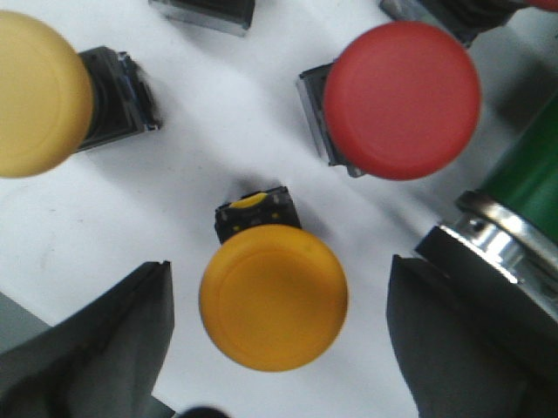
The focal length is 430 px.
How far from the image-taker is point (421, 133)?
0.103 metres

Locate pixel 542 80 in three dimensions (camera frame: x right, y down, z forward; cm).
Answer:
(11.0, -4.6, 18.0)

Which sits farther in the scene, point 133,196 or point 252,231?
point 133,196

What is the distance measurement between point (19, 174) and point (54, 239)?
3.38 inches

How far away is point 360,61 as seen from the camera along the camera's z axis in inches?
3.96

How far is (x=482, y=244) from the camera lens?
0.377 feet

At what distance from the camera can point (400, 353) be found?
115 mm

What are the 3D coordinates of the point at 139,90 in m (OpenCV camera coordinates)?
(-0.050, -0.035, 0.152)

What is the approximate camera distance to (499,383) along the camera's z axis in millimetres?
71

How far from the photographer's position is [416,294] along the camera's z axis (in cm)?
10.6

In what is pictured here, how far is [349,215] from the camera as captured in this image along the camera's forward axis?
182 mm

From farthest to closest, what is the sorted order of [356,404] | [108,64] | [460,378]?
[356,404] > [108,64] > [460,378]

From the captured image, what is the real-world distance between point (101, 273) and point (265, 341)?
0.100 meters

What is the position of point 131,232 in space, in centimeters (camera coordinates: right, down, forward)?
(-6.1, 1.8, 17.7)

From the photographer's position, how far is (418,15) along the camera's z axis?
6.13 inches

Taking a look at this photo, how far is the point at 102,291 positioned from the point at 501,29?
197 mm

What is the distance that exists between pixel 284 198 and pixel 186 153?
0.166 feet

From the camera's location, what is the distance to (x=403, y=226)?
7.26 inches

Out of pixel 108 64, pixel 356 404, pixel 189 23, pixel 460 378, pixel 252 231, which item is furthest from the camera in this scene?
pixel 356 404

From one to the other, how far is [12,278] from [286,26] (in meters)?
0.151

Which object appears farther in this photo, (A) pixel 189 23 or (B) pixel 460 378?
(A) pixel 189 23

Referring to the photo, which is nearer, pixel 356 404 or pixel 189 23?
pixel 189 23

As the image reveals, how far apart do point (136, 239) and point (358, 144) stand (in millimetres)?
113
